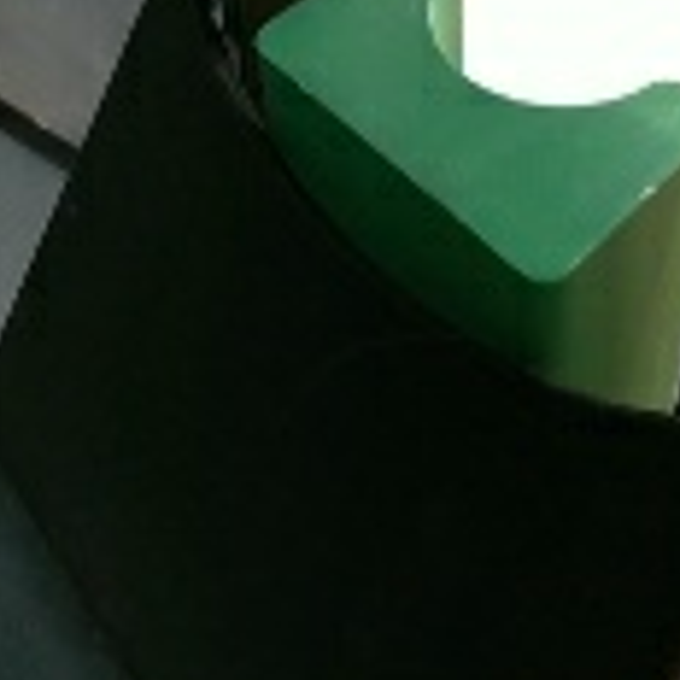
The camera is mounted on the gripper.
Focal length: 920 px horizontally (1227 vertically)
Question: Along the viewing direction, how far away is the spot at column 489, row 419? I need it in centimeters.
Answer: 10.8

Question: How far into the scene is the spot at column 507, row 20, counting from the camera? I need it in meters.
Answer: 0.680

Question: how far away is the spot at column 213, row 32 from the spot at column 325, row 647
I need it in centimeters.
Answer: 7.8

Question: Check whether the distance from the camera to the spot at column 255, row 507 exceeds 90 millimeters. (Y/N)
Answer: Y

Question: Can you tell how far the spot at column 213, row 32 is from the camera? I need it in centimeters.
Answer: 15.4

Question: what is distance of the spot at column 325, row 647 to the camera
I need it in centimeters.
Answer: 11.6

